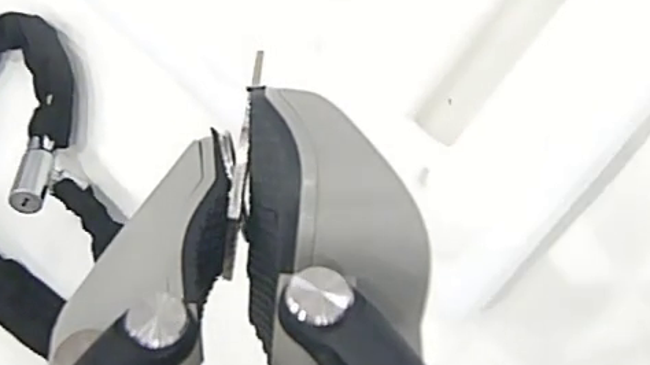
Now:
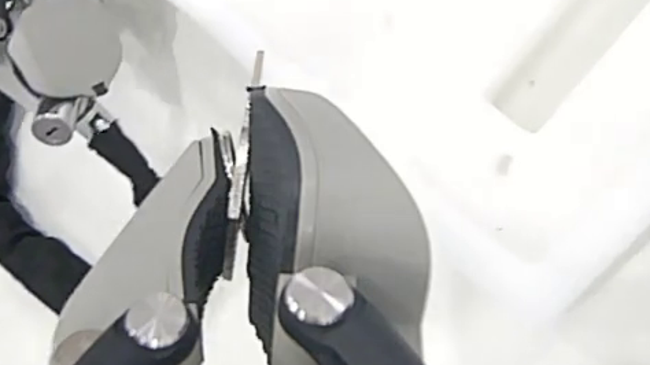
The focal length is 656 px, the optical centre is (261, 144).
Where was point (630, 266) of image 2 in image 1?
[542, 267]
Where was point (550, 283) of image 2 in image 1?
[465, 283]
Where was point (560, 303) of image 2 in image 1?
[474, 301]
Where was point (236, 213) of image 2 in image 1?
on the gripper
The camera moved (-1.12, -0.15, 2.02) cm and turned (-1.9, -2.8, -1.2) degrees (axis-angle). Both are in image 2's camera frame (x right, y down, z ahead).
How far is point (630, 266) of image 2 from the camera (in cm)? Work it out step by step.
Same point in image 1: (542, 267)
Lens distortion: too large to triangulate
Depth by eye ≈ 23.7 cm
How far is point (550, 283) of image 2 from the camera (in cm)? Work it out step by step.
Same point in image 1: (465, 283)
Lens distortion: too large to triangulate
Depth by eye ≈ 21.4 cm
